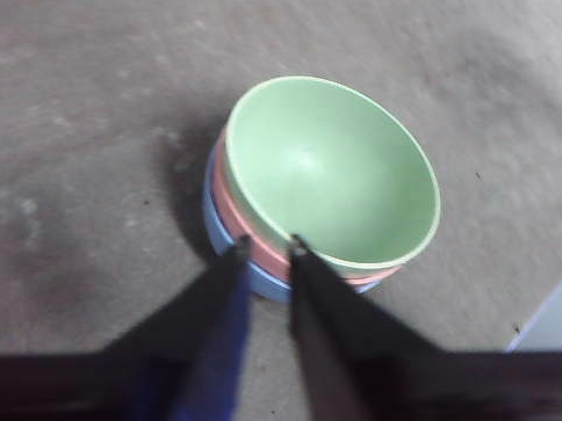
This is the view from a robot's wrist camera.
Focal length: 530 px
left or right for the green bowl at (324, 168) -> right
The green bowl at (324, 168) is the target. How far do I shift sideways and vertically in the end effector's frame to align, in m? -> right 0.043 m, down 0.092 m
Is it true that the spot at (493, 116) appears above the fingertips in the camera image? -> yes
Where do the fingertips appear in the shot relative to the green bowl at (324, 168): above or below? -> below
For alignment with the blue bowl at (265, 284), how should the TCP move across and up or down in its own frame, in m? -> left 0.003 m, down 0.117 m
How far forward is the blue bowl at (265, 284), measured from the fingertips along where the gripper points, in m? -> 0.152 m
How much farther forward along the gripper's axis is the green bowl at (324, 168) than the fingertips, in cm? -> 27.1 cm
